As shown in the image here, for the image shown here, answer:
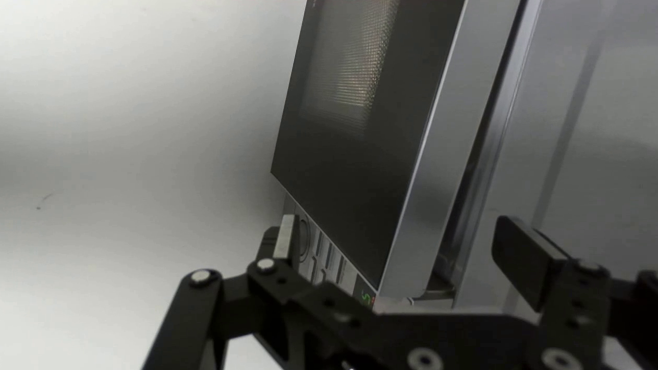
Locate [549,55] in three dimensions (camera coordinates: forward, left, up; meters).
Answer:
(0.163, -0.100, 0.059)

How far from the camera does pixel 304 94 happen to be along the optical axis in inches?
12.70

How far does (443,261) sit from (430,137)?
0.235ft

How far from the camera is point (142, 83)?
328 millimetres

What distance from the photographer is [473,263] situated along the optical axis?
180 millimetres

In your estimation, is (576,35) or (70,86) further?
(70,86)

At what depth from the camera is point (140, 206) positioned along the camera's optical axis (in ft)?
1.167

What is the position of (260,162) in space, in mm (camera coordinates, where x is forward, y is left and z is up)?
(387, 74, 24)

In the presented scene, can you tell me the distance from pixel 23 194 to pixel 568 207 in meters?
0.424

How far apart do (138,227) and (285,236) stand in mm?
283

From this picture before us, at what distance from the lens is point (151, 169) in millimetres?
350

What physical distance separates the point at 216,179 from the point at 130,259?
12.0cm

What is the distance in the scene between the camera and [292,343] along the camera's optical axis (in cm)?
9.8

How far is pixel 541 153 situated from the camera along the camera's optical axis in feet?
0.578

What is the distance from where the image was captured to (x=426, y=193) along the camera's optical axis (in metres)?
0.164

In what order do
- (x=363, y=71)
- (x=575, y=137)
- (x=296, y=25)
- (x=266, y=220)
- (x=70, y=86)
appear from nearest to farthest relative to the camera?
(x=575, y=137)
(x=363, y=71)
(x=70, y=86)
(x=296, y=25)
(x=266, y=220)

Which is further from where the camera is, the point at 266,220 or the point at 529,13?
the point at 266,220

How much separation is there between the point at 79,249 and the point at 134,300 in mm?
77

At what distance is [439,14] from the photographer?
0.543 feet

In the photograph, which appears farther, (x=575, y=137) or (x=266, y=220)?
(x=266, y=220)

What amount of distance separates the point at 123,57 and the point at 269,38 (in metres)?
0.134

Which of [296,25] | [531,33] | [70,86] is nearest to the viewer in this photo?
[531,33]

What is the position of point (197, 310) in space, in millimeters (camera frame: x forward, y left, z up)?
(93, 34, -33)
